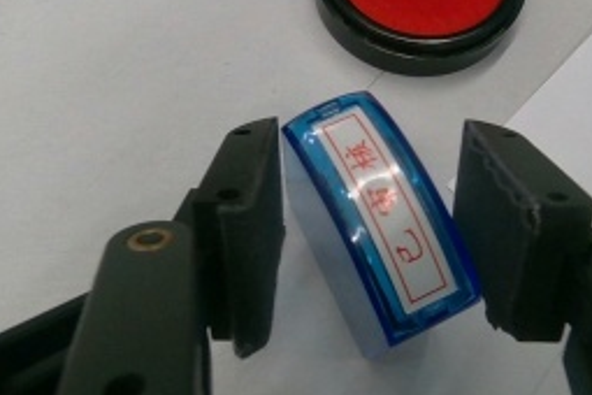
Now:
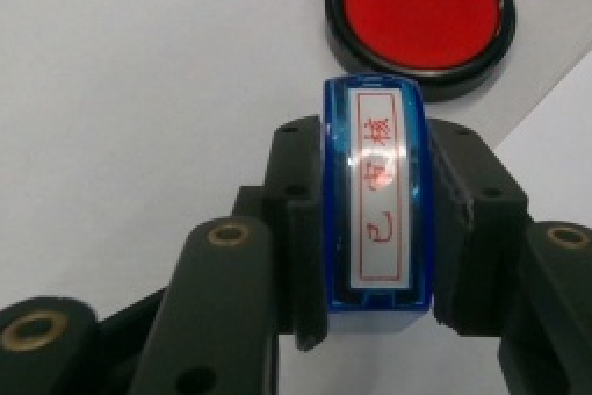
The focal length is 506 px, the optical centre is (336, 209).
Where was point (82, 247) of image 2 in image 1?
[46, 241]
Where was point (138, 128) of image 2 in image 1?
[107, 108]
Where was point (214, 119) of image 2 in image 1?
[192, 97]
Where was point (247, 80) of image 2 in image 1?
[228, 52]
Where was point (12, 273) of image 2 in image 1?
out of view
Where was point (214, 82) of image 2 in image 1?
[192, 55]
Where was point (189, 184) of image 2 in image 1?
[164, 169]
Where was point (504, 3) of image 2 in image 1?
out of view
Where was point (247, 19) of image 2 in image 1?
out of view
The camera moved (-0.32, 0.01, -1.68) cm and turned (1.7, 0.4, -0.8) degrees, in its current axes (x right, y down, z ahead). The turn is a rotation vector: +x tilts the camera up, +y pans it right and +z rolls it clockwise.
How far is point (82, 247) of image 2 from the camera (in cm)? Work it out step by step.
In image 1: (46, 241)
Lens distortion: small
With the camera's turn undone = (46, 241) rotated by (-1.7, -0.4, 0.8) degrees = (40, 252)
Shift in x = 40 − 82 = -42 px
Pixels from centre = 40 − 336 = -296 px
Depth = (focal length × move right − pixels from centre × move ahead) / shift = (506 × (-0.32) − (-296) × (-1.68)) / (-42) = (-161.92 − 497.28) / (-42) = -659.2 / (-42) = 15.7 cm
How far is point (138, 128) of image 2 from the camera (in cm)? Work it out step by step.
In image 1: (107, 108)
Lens distortion: small
With the camera's turn undone = (107, 108) rotated by (-1.7, -0.4, 0.8) degrees = (105, 120)
Shift in x = 105 − 138 = -33 px
Pixels from centre = 105 − 336 = -231 px
Depth = (focal length × move right − pixels from centre × move ahead) / shift = (506 × (-0.32) − (-231) × (-1.68)) / (-33) = (-161.92 − 388.08) / (-33) = -550 / (-33) = 16.7 cm
